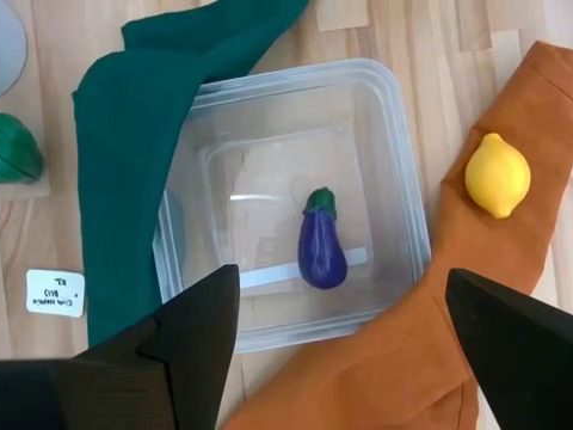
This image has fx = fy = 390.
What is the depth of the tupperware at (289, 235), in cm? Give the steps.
Physical size ~ 16.9 cm
Opposite edges: (262, 75), (307, 341)
Size in the image = sqrt((307 - 262)**2 + (341 - 75)**2) = 270 px
Depth = focal length * physical size / size in the image = 390 * 16.9 / 270 = 24.4 cm
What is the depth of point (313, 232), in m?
0.28
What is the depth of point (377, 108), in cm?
26.1
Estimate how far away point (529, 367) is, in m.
0.08
